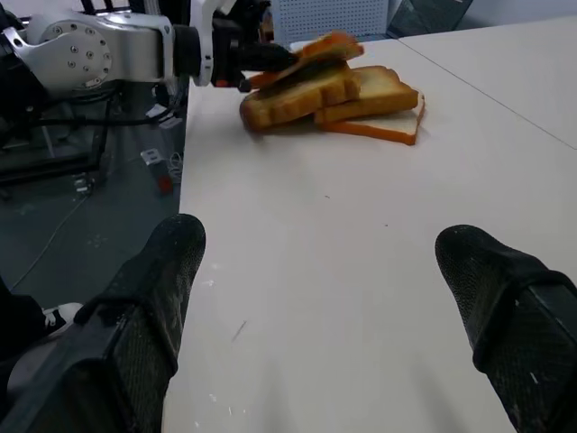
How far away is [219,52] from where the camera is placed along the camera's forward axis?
0.36m

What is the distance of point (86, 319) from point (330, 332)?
0.560ft

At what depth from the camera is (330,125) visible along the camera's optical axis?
40.0cm

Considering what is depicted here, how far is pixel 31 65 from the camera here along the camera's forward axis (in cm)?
29.2

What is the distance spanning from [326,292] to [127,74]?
0.912 feet

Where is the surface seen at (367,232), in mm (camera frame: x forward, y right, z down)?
(276, 65, 11)

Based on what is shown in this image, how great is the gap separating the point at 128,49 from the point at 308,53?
0.606ft

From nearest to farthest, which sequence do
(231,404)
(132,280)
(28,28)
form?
(132,280) → (231,404) → (28,28)

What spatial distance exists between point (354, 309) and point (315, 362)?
4.2 centimetres

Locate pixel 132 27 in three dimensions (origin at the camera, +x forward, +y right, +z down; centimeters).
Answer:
(32.1, -13.6, -17.3)

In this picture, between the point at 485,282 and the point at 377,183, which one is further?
the point at 377,183

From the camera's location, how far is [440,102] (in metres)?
0.45

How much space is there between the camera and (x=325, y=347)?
0.21 meters

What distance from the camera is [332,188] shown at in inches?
12.79

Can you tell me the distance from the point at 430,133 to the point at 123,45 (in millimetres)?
321

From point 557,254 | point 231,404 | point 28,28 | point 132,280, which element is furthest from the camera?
point 28,28

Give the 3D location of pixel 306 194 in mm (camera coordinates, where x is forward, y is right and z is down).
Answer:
(320, 22, -21)

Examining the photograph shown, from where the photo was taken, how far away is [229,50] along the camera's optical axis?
0.36 m

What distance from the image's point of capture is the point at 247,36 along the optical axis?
377mm

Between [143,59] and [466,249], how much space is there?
0.34 m

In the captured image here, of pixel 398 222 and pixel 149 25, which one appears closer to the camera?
pixel 398 222

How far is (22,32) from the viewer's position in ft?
0.96

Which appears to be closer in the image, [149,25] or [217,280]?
[217,280]
